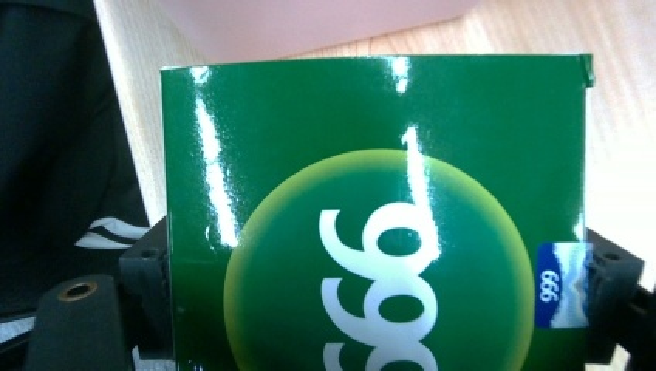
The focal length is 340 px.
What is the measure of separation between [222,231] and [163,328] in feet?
0.087

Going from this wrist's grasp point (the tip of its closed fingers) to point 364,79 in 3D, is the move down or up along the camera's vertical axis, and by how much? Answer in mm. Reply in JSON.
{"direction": "up", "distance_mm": 28}

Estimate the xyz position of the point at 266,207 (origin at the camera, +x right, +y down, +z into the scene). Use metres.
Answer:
(-0.011, 0.004, 0.065)

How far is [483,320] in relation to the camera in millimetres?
66

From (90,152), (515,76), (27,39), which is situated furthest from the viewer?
(90,152)

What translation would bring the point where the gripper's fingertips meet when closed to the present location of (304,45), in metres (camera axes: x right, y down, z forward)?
(-0.020, -0.077, 0.051)

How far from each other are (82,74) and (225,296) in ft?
0.667

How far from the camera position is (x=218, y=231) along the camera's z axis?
0.066 m

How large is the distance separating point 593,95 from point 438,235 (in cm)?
17.0

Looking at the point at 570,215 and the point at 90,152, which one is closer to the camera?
the point at 570,215

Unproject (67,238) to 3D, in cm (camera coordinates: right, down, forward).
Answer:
(-22.0, 4.5, 28.3)

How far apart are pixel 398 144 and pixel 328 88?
0.017 metres

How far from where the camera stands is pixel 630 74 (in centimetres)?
17.4

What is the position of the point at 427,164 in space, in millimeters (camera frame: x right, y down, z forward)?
(19, -4, 63)

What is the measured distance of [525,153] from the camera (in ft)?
0.207

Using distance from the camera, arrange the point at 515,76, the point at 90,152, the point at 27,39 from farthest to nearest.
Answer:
the point at 90,152 > the point at 27,39 > the point at 515,76

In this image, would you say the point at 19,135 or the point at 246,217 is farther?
the point at 19,135

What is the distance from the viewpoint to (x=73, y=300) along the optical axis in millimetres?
63

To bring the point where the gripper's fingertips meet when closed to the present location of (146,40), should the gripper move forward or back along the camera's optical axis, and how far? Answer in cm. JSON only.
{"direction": "forward", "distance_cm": 5.3}

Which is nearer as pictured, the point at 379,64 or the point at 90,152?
the point at 379,64

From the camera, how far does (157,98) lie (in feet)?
0.539

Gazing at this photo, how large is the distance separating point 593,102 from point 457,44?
0.078 meters

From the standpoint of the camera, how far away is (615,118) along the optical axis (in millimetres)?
174

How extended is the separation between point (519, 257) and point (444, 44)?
0.455ft

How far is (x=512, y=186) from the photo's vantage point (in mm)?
64

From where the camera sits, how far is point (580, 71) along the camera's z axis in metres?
0.062

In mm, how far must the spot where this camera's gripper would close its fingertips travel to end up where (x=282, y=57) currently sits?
97
